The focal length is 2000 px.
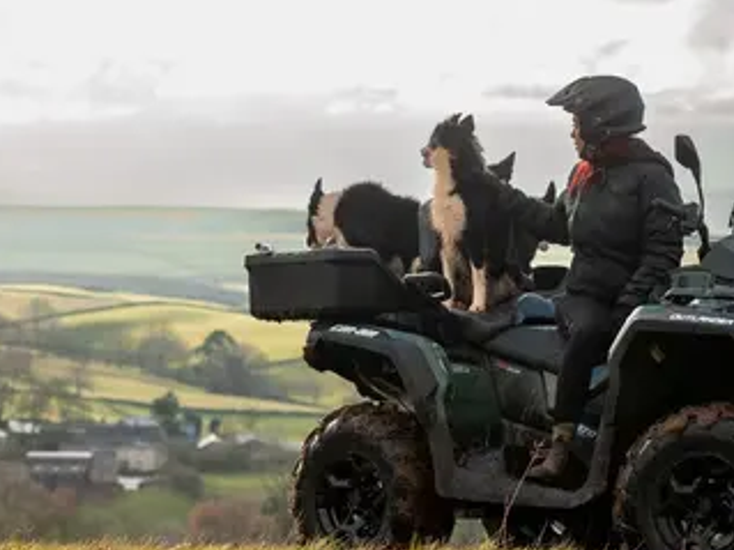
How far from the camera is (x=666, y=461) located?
11.5m

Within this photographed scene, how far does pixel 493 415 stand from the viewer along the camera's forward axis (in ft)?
43.4

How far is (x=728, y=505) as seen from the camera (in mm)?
11400

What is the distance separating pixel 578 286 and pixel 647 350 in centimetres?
74

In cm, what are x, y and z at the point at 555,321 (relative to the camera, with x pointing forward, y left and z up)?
(1309, -124, -30)

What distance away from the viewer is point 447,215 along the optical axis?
13207 millimetres

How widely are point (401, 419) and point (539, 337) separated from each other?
1.10m

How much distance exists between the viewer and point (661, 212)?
481 inches

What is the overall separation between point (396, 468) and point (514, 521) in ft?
4.26

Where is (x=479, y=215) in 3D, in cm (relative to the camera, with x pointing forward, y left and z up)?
(1315, -74, 39)

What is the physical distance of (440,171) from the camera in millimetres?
13209

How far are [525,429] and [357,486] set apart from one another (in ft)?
4.08

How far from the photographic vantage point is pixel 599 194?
488 inches

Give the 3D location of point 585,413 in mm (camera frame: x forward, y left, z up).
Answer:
(12330, -1352, -854)

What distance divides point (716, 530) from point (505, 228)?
2.74m

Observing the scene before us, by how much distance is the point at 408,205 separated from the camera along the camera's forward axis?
1402 cm

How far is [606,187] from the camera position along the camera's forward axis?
1241 cm

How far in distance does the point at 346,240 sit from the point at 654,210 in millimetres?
2568
